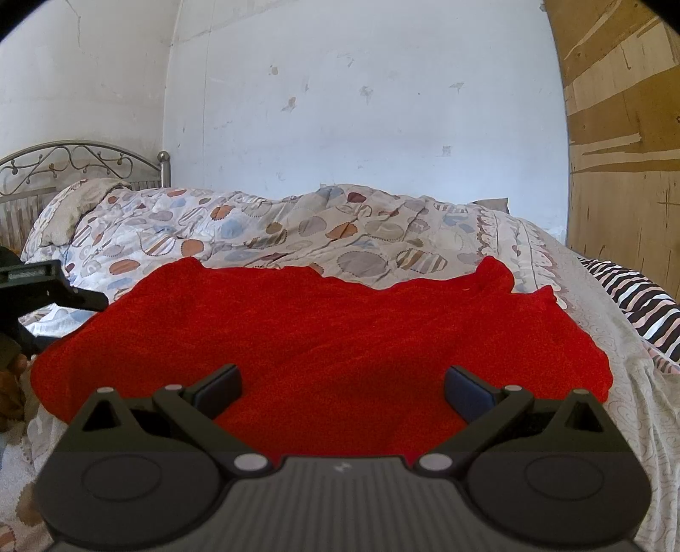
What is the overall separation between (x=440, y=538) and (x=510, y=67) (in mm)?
1687

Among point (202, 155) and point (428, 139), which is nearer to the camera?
point (428, 139)

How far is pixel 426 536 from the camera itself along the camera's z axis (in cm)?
3.5

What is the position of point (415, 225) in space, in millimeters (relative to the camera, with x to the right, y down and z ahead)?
(135, -132, 581)

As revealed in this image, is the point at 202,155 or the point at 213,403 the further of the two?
the point at 202,155

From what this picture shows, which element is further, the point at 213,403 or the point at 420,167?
the point at 420,167

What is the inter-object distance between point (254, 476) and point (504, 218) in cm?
69.1

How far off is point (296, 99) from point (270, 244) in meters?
1.23

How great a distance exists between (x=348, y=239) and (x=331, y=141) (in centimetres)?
111.7

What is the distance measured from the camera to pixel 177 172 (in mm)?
1728

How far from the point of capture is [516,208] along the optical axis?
1260 millimetres

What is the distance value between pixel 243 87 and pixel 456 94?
114.8 cm

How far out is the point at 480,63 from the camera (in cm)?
108.2

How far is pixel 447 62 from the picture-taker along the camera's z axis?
44.55 inches

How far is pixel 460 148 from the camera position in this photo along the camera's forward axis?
1259 millimetres

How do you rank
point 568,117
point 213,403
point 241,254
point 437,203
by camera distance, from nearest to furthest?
point 213,403 < point 241,254 < point 437,203 < point 568,117

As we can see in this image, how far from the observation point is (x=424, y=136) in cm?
129.0

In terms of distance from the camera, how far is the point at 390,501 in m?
0.04

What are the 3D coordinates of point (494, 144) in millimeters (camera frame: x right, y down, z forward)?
(680, -686, 1204)

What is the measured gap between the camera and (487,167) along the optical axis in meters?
1.25

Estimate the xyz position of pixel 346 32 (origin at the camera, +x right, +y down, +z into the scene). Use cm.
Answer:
(1.0, -134.8, 120.1)

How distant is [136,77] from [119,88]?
17.0 cm

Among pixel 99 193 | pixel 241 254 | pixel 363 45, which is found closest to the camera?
pixel 241 254
